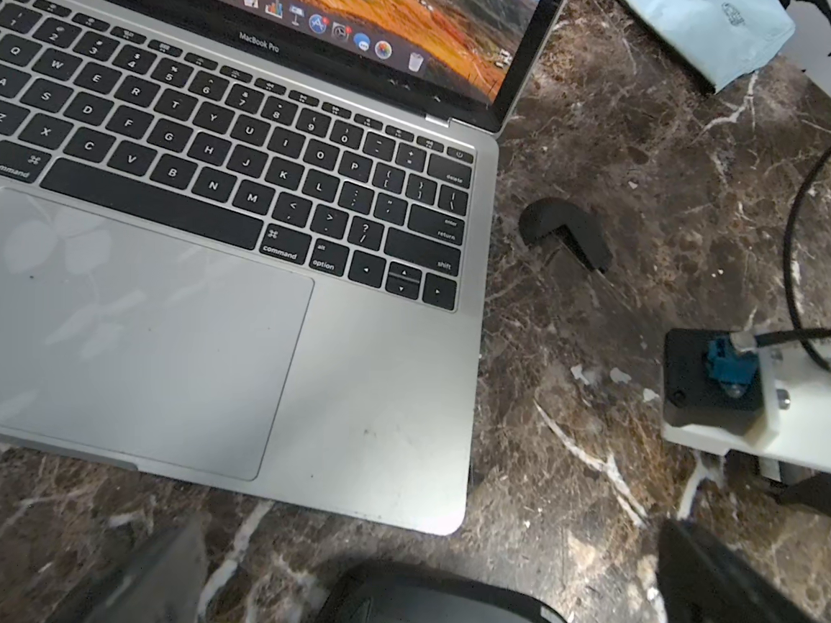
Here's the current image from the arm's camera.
Prompt: how far the keyboard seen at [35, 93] from gripper fingers
a: 0.551 metres b: 0.261 metres c: 0.059 metres d: 0.124 metres
Response: b

